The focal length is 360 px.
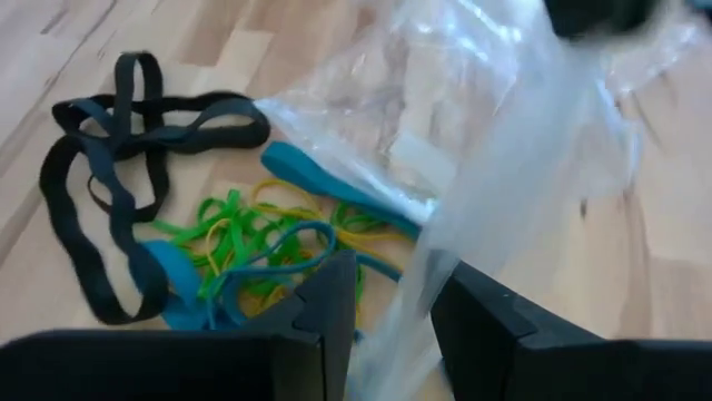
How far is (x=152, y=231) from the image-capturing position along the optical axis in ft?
0.823

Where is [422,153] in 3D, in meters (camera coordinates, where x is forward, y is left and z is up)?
(0.283, -0.049, 0.040)

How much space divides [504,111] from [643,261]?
148 mm

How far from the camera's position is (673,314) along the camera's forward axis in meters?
0.227

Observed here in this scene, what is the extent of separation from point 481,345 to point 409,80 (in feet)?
0.912

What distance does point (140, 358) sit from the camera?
3.6 cm

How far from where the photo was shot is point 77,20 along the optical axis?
35.7 cm

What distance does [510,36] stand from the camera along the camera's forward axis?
338 mm

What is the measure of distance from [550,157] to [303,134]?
19.5 cm

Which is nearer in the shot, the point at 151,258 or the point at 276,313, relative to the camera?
the point at 276,313

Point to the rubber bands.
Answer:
[228, 227]

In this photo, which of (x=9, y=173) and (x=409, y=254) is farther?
(x=9, y=173)

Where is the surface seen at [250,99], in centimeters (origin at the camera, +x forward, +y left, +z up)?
(29.1, 8.8, 8.4)

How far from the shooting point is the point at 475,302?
0.078 metres

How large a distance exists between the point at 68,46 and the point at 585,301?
487mm

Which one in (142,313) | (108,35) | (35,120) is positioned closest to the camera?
(142,313)

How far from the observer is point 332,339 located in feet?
0.224

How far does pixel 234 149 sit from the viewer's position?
0.285m
